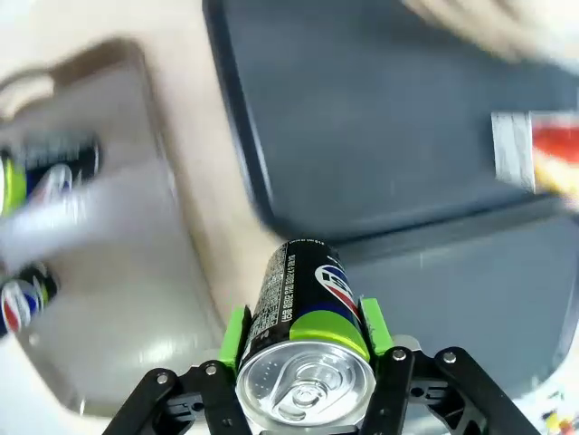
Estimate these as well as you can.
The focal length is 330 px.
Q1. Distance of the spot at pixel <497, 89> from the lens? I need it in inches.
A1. approx. 8.7 inches

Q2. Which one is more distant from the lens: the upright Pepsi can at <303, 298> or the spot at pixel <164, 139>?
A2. the spot at pixel <164, 139>

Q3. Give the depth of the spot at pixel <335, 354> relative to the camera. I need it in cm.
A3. approx. 10.0 centimeters

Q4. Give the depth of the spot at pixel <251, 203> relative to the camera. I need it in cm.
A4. approx. 25.2 centimeters

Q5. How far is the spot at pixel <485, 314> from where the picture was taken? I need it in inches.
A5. approx. 11.6 inches

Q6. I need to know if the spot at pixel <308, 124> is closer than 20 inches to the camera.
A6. yes

